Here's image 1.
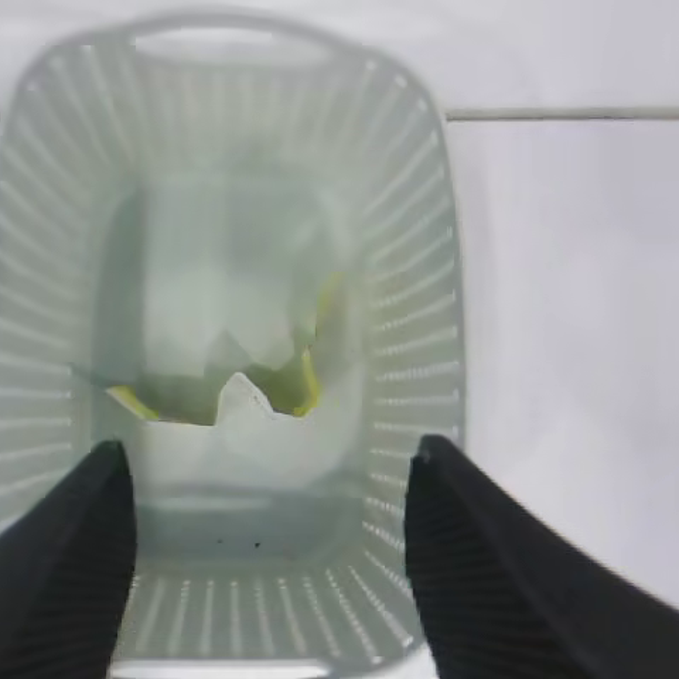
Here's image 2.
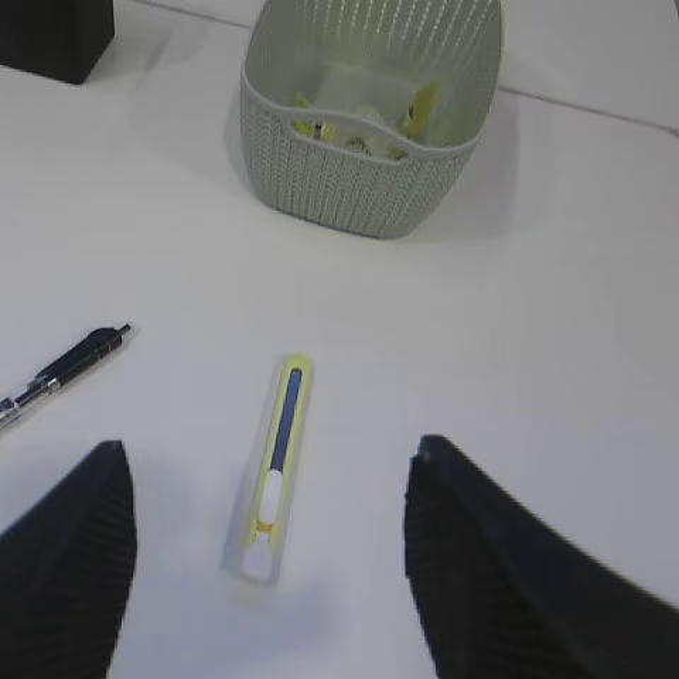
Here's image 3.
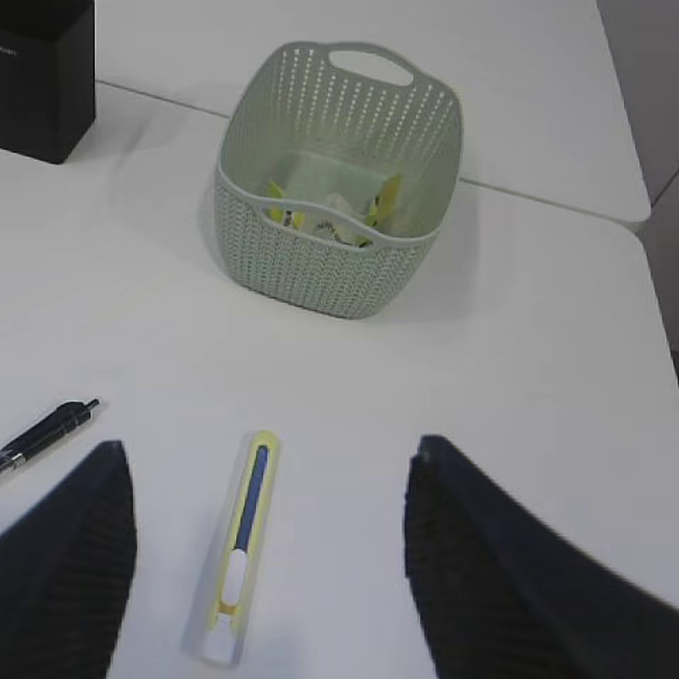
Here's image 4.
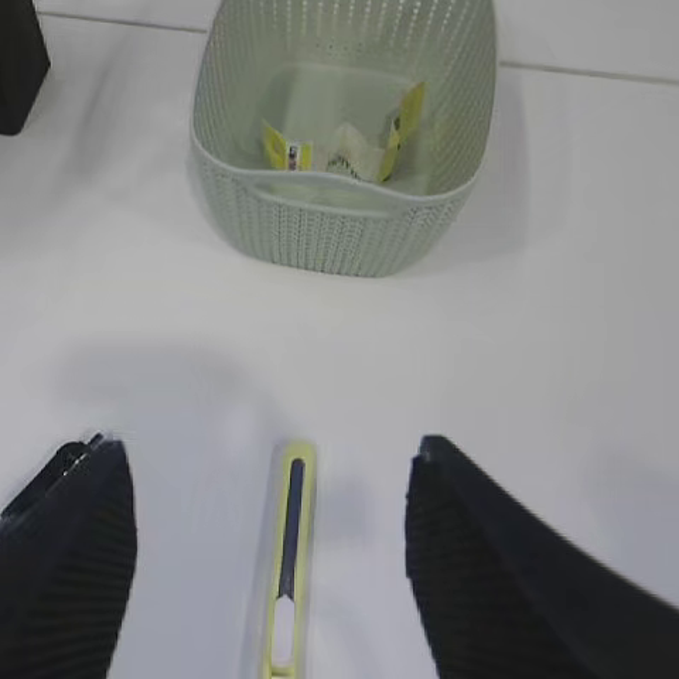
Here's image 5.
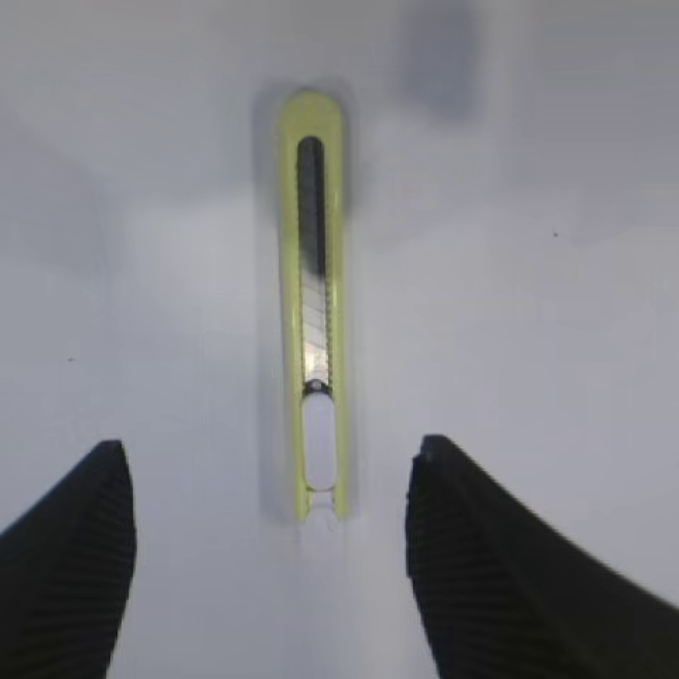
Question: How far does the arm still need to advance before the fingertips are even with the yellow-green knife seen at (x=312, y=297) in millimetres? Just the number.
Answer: 61

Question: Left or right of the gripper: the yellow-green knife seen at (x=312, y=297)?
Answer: right

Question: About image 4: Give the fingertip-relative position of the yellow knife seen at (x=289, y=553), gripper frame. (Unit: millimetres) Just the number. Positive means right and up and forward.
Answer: +12, -159, +144

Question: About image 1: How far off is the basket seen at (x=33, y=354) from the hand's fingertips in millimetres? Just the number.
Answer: 167

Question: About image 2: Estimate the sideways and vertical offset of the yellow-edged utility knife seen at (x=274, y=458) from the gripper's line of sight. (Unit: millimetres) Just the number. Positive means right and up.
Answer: +7, -143

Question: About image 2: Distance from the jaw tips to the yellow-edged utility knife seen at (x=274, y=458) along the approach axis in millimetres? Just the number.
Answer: 193

